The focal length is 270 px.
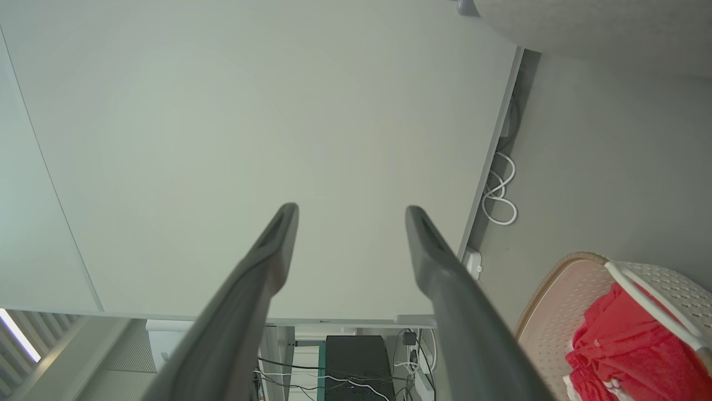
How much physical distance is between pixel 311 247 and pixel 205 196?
1.061 ft

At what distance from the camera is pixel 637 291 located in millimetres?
268

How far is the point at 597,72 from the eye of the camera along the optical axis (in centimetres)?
49.5

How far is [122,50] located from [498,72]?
0.841 m

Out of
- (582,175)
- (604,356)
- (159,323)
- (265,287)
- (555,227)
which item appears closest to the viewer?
(265,287)

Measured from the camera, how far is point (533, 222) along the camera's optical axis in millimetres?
661

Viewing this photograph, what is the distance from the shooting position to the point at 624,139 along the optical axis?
44.5 cm

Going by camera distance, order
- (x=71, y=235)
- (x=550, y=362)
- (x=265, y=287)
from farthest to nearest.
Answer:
1. (x=71, y=235)
2. (x=550, y=362)
3. (x=265, y=287)

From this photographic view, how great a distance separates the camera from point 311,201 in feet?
2.472

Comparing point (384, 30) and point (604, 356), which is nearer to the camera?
point (604, 356)

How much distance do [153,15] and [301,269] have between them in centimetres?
72.2

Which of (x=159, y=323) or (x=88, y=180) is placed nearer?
(x=88, y=180)

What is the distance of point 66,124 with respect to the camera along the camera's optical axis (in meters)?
0.611

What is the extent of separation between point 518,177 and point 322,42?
595mm

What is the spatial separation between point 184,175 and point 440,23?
710 millimetres

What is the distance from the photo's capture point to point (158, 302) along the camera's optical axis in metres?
0.881

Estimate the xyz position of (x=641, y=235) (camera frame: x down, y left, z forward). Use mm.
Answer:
(60, -467, 414)

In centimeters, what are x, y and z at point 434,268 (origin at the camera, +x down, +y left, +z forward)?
(2.0, -2.3, 7.7)

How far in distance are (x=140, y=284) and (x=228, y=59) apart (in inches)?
29.44

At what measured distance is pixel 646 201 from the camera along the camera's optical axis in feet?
1.342

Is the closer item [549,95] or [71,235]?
[549,95]

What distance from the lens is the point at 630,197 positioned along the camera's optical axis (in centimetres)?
43.5

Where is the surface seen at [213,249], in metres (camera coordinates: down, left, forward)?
(0.152, 0.412, 0.803)
